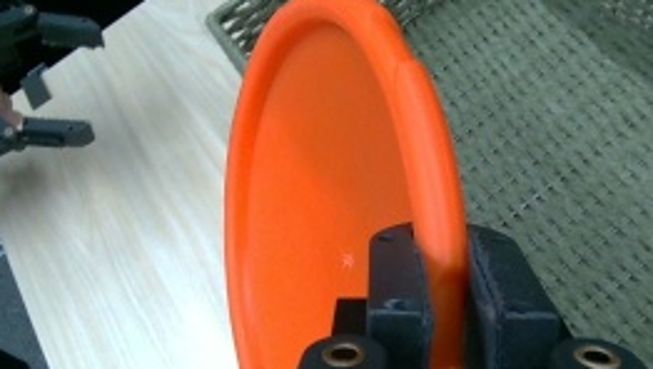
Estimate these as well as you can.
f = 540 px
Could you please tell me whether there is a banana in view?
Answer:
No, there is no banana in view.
Find the distance between the plate at (x=322, y=178) and the camera. [centimeters]
Answer:
About 20.4 centimeters
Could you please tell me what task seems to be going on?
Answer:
The gripper seems to be moving an orange plate into or out of a woven basket.
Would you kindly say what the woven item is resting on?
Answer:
A pale wooden surface
Camera distance of pixel (x=614, y=3) in centimeters?
Answer:
About 39.4 centimeters
